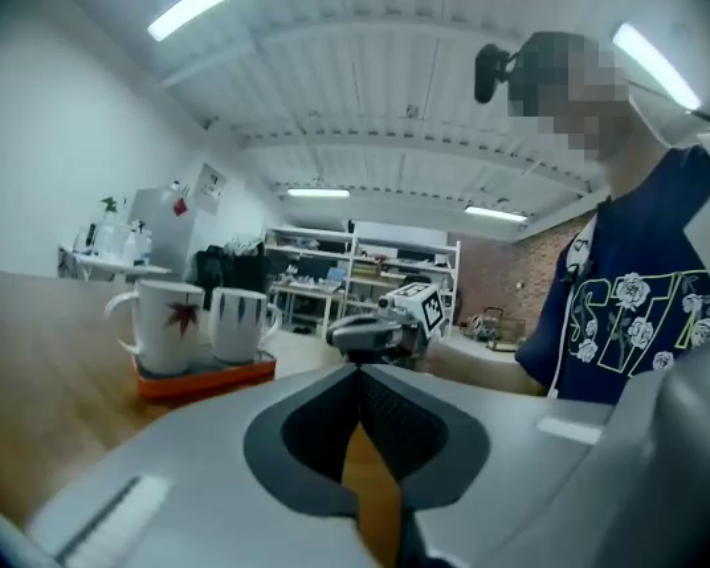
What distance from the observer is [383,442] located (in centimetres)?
8.4

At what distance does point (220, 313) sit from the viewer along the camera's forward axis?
0.248 metres

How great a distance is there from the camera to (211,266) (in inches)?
95.56

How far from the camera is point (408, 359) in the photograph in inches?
12.49

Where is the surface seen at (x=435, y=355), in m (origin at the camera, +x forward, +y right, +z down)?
(0.348, 0.147, 0.133)

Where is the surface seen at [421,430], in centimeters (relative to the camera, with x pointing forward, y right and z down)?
(6.4, 2.5, 5.5)

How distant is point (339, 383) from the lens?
3.89 inches

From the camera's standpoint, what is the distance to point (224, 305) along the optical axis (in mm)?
248

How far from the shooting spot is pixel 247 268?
1.864 meters

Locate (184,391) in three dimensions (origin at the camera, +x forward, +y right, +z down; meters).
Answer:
(0.173, -0.191, 0.125)

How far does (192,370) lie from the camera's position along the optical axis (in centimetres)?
20.5

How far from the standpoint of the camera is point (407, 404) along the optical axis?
0.239 feet
